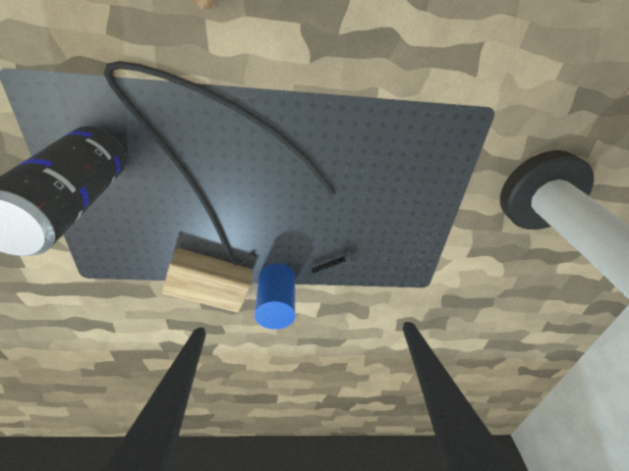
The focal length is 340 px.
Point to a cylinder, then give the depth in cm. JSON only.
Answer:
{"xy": [275, 296], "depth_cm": 38.1}

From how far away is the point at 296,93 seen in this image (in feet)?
1.029

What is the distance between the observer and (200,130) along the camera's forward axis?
32.8cm

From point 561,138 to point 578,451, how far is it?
552 millimetres

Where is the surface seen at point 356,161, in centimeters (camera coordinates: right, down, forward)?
(4.3, -7.7, 35.5)

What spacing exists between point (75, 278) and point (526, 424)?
847 millimetres

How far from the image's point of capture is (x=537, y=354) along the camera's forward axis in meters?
0.573

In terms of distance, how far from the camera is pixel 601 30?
297 mm

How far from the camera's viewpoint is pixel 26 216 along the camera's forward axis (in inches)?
8.72

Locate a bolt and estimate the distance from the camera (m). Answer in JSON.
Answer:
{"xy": [334, 262], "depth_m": 0.418}

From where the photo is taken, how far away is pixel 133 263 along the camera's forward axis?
1.367 feet

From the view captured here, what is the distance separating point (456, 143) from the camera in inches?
13.77

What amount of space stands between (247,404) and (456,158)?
536 millimetres

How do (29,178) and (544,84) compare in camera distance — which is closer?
(29,178)

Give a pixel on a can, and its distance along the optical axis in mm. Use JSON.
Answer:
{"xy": [56, 188], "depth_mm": 242}

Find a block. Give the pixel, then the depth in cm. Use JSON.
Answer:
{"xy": [207, 281], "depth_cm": 39.7}

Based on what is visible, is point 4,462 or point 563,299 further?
point 4,462

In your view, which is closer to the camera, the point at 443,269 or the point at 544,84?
the point at 544,84

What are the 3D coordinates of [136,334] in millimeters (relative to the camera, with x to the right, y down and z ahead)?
(-256, 141, 491)

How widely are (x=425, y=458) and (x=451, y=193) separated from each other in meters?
0.580

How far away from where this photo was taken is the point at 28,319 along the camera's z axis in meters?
0.463
